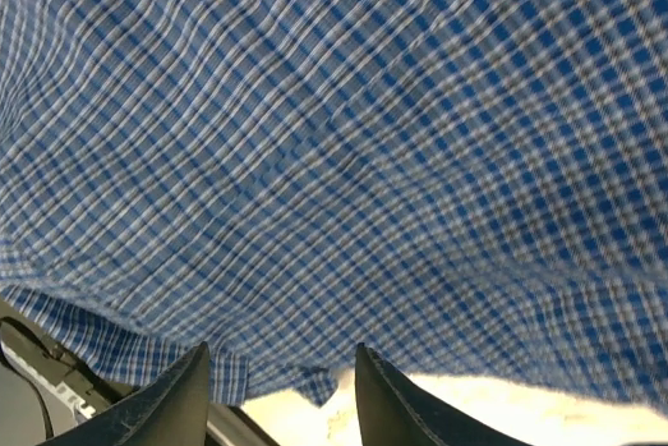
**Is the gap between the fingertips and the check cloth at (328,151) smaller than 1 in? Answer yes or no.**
no

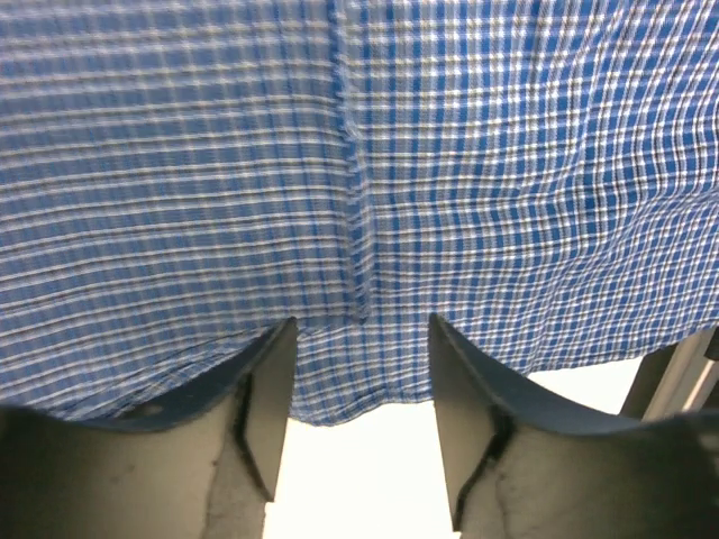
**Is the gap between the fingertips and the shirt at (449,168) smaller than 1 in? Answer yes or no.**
no

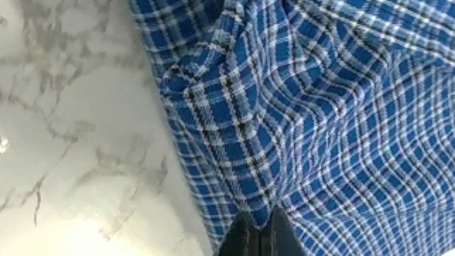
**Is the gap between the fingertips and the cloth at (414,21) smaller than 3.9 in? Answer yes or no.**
yes

